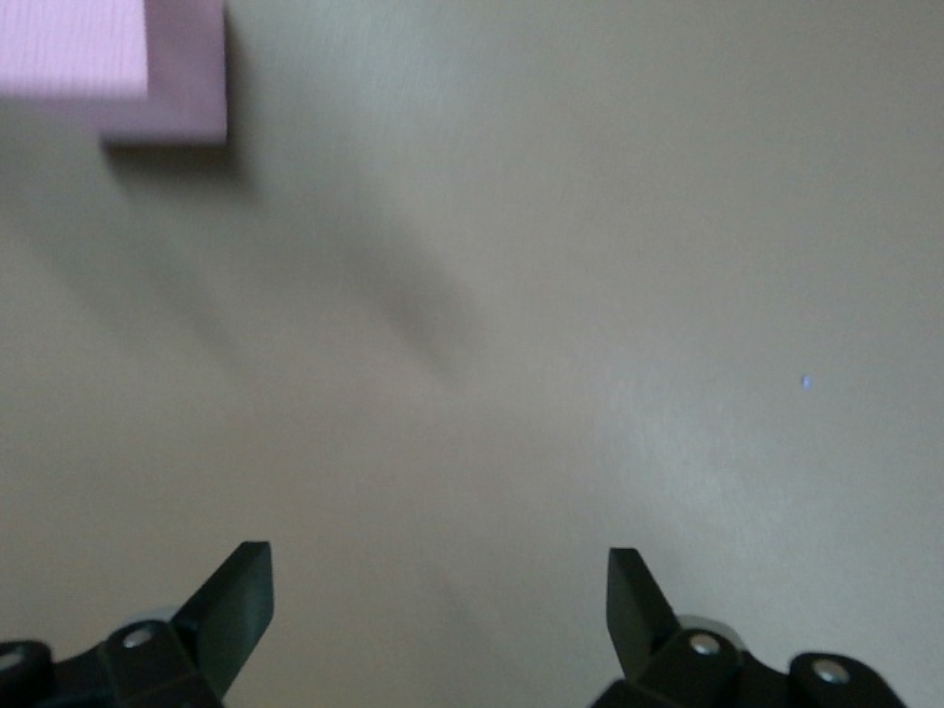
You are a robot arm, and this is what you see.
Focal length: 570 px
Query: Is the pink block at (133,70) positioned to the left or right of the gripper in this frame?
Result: To line up with the pink block at (133,70), the gripper must shift left.
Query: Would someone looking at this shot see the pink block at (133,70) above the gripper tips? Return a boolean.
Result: True.
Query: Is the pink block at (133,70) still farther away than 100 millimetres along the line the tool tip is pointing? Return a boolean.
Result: false
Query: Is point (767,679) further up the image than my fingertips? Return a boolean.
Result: False.
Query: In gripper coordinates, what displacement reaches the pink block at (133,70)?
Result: The fingertips will meet the pink block at (133,70) after a gripper-frame move of 107 millimetres to the left, 158 millimetres up and 43 millimetres forward.
